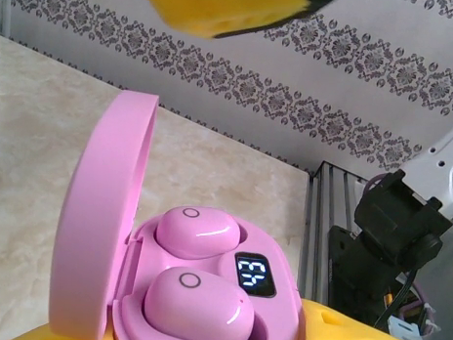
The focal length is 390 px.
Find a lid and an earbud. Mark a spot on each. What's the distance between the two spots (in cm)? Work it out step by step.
Lid: at (100, 205), depth ~ 5.6 cm
Earbud: at (193, 305), depth ~ 6.9 cm
Gap across the image ~ 2.3 cm
Depth gap = 6.9 - 5.6 = 1.3 cm
Total distance = sqrt(gap across the image**2 + depth gap**2) = sqrt(2.3**2 + 1.3**2) = 2.6 cm
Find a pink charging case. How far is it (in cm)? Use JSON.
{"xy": [106, 264], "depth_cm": 5.9}
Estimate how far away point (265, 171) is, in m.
0.643
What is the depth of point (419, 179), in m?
0.386
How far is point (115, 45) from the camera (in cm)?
75.8
